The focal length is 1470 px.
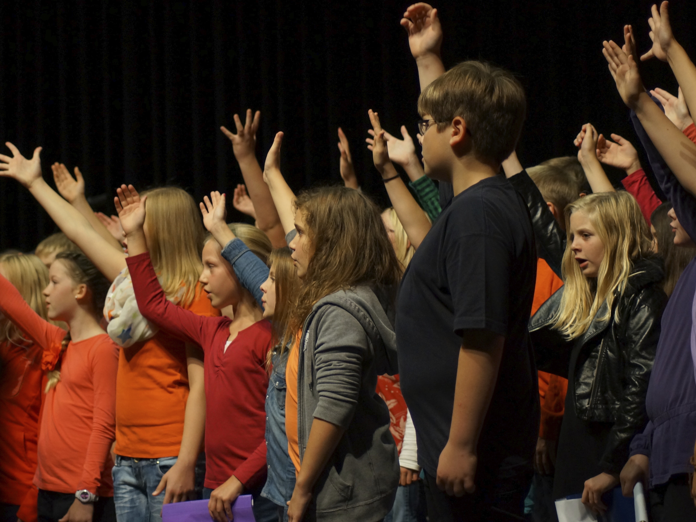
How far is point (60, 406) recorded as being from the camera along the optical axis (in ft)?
17.3

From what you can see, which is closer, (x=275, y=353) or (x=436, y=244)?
(x=436, y=244)

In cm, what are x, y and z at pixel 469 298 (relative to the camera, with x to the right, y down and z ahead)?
(20, 6, 248)

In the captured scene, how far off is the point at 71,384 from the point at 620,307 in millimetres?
2232

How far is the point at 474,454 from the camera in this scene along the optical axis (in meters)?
2.49

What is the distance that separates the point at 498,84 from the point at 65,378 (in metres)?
2.97

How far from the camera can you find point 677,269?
401cm

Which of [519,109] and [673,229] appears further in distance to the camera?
[673,229]

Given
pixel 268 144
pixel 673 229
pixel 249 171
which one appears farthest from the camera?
pixel 268 144

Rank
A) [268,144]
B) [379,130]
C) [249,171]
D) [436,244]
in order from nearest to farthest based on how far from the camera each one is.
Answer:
[436,244], [379,130], [249,171], [268,144]

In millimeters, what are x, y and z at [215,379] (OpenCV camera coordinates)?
(-403, 361, 4477)

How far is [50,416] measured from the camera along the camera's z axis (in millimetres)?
5328

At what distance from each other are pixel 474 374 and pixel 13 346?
360 cm

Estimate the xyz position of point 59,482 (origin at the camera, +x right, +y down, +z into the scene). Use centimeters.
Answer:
(-100, 77, 511)

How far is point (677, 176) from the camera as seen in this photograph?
3137 millimetres

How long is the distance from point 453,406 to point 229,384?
75.9 inches

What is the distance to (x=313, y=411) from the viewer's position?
3307 mm

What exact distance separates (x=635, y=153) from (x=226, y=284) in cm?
151

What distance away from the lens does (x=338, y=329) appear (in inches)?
129

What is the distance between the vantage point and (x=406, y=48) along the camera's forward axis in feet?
24.7

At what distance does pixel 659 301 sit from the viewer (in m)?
3.84

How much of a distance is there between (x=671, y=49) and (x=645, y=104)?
1.22ft
